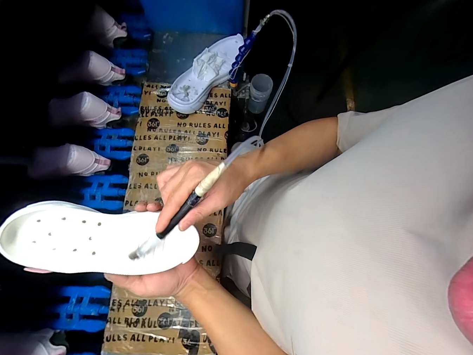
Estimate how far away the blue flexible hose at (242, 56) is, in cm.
52.0
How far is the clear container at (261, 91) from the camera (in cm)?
69.8
